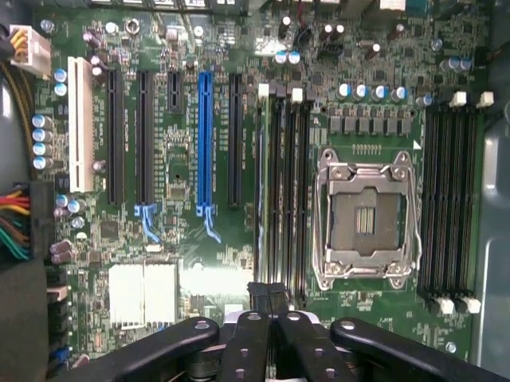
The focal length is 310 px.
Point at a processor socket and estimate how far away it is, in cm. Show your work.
Location: (369, 236)
Edge pixels: (366, 277), (368, 164)
Apparent size = √((368 − 366)² + (277 − 164)²) = 113 px
Actual size ≈ 8.3 cm
Depth = focal length × actual size / apparent size = 310 × 8.3 / 113 = 22.8 cm
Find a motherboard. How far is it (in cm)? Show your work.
Location: (292, 145)
Edge pixels: (47, 179), (480, 179)
Apparent size = 480 − 47 = 433 px
Actual size ≈ 31.7 cm
Depth = focal length × actual size / apparent size = 310 × 31.7 / 433 = 22.7 cm
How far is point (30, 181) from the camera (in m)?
0.209
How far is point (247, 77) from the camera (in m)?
0.220
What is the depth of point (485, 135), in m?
0.236
